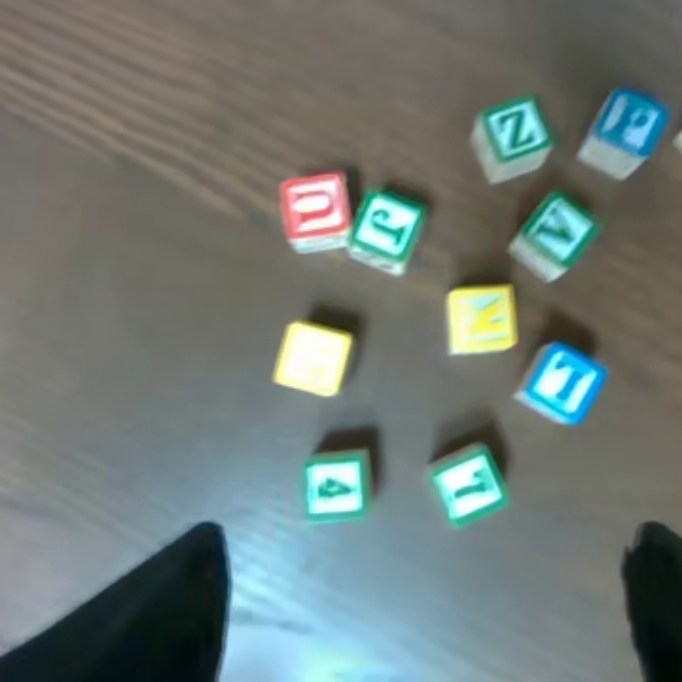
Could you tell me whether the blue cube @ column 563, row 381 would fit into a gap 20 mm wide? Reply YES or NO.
NO

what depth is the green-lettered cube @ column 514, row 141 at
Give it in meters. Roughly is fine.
roughly 0.31 m

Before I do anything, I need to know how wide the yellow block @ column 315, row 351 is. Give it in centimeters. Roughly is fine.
roughly 3 cm

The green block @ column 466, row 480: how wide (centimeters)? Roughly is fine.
roughly 3 cm

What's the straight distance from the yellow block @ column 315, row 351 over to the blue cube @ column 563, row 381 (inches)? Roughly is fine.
roughly 5 in

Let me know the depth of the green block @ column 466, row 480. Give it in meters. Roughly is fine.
roughly 0.29 m

